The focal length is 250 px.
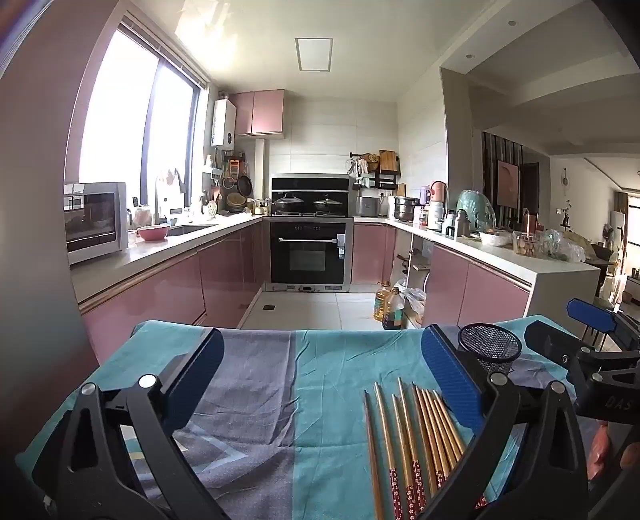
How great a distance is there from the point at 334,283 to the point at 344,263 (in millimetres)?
225

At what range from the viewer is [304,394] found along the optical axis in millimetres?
276

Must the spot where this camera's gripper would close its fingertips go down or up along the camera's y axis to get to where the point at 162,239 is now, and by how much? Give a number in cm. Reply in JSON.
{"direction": "up", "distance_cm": 11.9}

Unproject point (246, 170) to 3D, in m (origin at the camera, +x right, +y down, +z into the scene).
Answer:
(-0.893, -1.039, 2.659)

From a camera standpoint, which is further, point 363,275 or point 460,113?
point 363,275

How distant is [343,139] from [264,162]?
3.165ft

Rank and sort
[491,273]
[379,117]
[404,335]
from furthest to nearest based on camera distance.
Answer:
[379,117] → [491,273] → [404,335]

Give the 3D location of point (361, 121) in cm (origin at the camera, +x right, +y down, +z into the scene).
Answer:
(46.5, -164.7, 260.0)

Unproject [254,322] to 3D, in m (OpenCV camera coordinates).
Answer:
(-0.537, 0.502, 1.854)

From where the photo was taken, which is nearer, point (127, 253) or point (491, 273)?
point (127, 253)

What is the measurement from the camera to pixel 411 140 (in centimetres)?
227.9

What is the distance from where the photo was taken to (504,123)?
2270mm

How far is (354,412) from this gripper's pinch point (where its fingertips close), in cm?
19.1

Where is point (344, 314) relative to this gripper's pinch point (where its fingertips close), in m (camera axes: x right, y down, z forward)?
(0.185, 0.439, 1.931)

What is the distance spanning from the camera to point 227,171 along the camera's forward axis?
2460 mm

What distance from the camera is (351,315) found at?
2046 mm

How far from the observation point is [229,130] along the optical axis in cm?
220.2

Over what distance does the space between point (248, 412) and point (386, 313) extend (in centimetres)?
168.4

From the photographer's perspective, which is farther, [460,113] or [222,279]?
[460,113]

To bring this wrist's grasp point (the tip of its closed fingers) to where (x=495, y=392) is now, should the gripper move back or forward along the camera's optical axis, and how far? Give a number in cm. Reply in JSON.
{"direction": "back", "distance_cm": 7.6}

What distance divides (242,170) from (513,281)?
2.750m

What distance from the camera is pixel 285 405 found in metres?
0.255

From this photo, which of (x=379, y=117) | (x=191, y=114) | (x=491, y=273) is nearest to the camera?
(x=491, y=273)

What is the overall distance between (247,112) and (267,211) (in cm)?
117.4

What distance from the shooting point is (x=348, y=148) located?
105.30 inches

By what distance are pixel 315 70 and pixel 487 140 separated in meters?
2.605

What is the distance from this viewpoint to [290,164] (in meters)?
2.707
